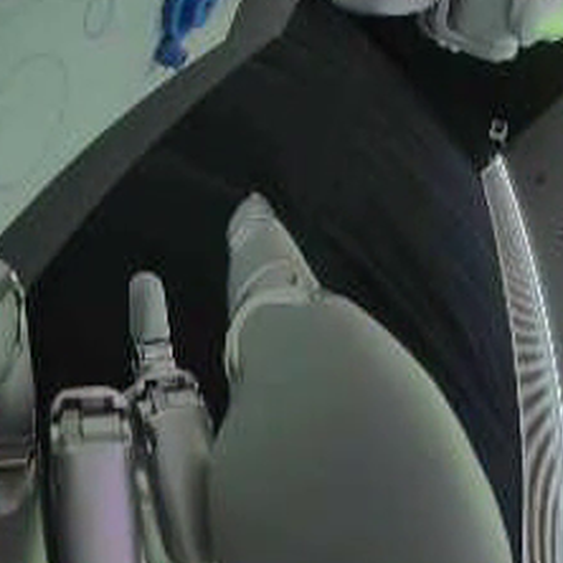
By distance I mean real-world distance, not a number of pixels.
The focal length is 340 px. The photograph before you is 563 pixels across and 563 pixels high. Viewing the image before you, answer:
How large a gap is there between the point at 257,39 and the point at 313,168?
61.2cm

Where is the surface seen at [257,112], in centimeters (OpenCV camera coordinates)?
(-7.4, -46.9, 114.7)

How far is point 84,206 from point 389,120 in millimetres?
1821

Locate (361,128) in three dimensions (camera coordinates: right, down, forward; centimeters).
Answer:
(37.3, -57.2, 153.7)

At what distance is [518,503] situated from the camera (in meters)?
1.046

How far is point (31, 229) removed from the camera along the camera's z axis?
20.9 cm

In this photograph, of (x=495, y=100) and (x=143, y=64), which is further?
(x=495, y=100)

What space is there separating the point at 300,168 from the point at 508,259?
4.845 feet

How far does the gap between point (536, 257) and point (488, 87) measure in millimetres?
1343

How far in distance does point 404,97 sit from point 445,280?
1.331 m

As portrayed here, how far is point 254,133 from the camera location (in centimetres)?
108.2

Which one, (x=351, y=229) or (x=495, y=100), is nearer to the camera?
(x=351, y=229)

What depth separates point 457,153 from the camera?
2.343 m

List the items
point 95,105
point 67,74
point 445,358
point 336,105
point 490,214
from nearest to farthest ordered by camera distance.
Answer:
point 67,74 → point 95,105 → point 445,358 → point 336,105 → point 490,214

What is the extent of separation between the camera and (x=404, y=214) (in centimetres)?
138.1

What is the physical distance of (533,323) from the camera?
4.822 feet

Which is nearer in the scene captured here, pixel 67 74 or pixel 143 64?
pixel 67 74

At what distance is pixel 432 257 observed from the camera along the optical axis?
1360mm

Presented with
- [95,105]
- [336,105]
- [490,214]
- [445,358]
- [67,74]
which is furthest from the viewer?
[490,214]

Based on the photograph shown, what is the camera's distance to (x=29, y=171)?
0.534 ft

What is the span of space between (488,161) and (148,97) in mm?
2968

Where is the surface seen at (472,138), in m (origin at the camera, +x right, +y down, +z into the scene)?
(1.547, -0.964, 2.517)

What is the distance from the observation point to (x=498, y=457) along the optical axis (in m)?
1.074
